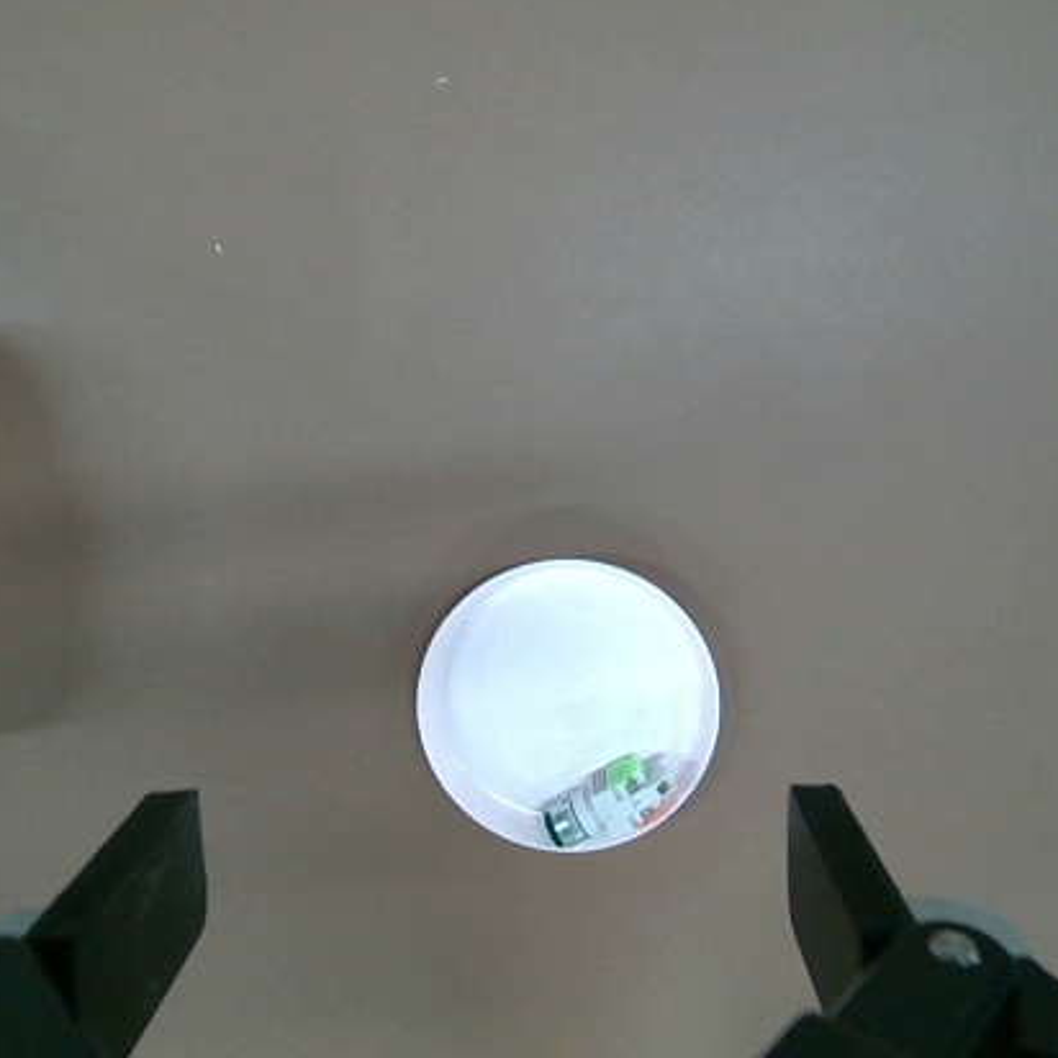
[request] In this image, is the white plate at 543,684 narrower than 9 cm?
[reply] no
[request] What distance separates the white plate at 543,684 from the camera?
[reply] 0.614 m
